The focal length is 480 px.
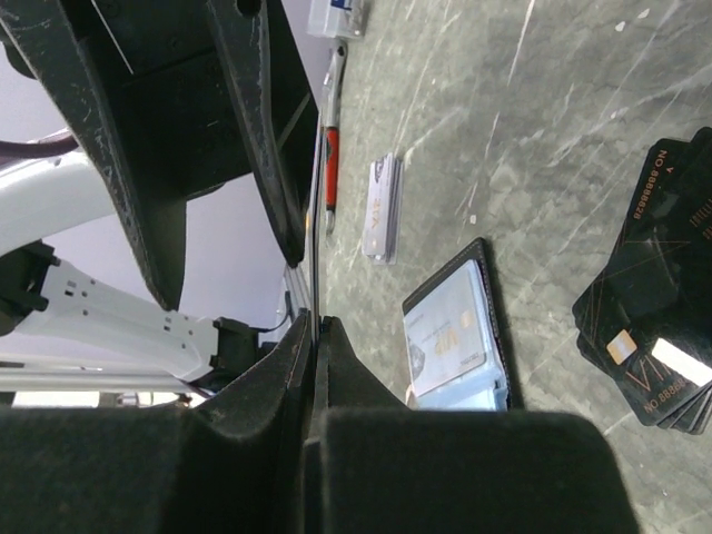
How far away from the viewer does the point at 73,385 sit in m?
0.85

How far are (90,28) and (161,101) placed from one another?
0.03m

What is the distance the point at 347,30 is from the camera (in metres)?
0.54

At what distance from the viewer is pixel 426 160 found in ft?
1.17

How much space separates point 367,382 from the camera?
91 mm

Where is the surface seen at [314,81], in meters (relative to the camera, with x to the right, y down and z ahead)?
(-0.065, -0.286, 0.741)

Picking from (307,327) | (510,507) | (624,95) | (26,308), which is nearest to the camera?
(510,507)

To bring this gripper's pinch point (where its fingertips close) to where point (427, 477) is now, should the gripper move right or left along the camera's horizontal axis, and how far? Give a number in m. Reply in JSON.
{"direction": "right", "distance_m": 0.016}

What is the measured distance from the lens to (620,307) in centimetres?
18.0

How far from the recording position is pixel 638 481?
17.1 centimetres

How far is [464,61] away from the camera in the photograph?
315 millimetres

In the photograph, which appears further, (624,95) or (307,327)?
(624,95)

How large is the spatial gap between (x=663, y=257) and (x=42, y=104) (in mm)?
771

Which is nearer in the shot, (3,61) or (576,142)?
(576,142)

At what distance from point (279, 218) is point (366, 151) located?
0.38 metres

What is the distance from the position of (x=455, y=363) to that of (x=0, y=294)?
0.36 meters

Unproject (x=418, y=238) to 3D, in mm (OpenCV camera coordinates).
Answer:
(46, -21, 361)

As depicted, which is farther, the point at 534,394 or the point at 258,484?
the point at 534,394

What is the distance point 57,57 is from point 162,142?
0.05 metres

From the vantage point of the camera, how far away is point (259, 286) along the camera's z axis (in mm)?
899

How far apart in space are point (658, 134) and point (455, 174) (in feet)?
0.48

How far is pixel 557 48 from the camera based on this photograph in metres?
0.23

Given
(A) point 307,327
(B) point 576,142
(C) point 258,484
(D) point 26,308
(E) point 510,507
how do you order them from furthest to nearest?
1. (D) point 26,308
2. (B) point 576,142
3. (A) point 307,327
4. (C) point 258,484
5. (E) point 510,507

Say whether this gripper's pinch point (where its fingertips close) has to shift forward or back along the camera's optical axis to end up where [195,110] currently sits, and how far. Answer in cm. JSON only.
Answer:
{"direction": "forward", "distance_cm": 3.5}

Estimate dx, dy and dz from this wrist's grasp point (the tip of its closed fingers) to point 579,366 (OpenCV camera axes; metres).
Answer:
(0.103, 0.023, 0.053)

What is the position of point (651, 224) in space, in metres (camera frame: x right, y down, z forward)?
(0.102, -0.015, 0.170)

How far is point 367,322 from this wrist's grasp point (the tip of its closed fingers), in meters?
0.30
